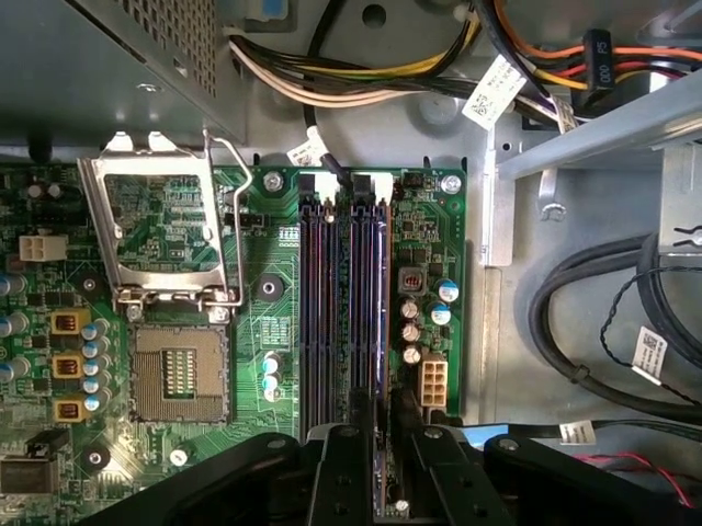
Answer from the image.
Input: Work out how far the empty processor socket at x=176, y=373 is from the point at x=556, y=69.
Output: 188 mm
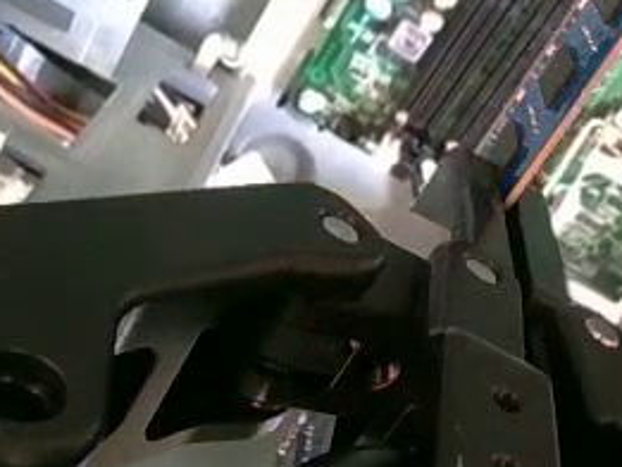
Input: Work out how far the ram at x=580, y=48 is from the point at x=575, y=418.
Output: 67 mm
